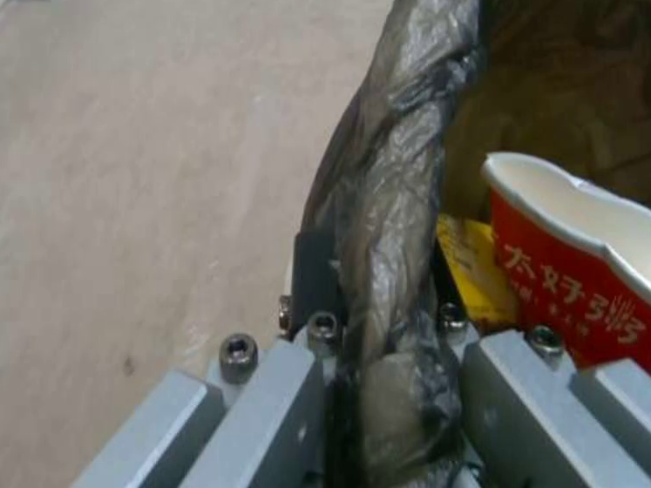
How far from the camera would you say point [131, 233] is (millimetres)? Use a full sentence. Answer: The camera is separated from point [131, 233] by 651 millimetres.
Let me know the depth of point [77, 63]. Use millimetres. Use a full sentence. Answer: Relative to the camera, point [77, 63] sits at a depth of 910 millimetres.
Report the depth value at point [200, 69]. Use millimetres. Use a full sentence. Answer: The distance between the lens and point [200, 69] is 847 millimetres.
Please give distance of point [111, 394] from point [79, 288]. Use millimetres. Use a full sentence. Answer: The estimated distance from point [79, 288] to point [111, 394] is 155 millimetres.
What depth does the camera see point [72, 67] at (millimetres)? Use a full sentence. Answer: Point [72, 67] lies at roughly 904 millimetres from the camera.
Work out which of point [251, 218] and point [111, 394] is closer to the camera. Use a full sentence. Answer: Measured from the camera, the closer of point [251, 218] and point [111, 394] is point [111, 394].
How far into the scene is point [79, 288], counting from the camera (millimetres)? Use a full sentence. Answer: Point [79, 288] sits 608 millimetres from the camera.
